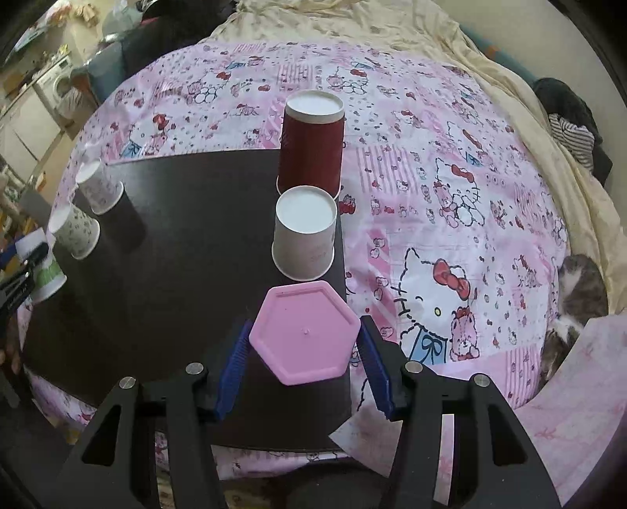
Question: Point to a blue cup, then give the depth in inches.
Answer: I can't find the blue cup in this picture.

Question: What's the depth of the pink hexagonal cup in this frame? Tell me briefly.
Answer: It's roughly 3.8 inches from the lens.

Question: Which is farther out, point column 234, row 61 or point column 204, row 156? Tell me briefly.
Answer: It's point column 234, row 61.

Question: Where in the image do you see a white cup, and how far from the camera (in inches)?
Answer: column 304, row 235, 7.7 inches

Question: depth from camera for the red cup
Tell me briefly.
Answer: The red cup sits about 8.7 inches away.

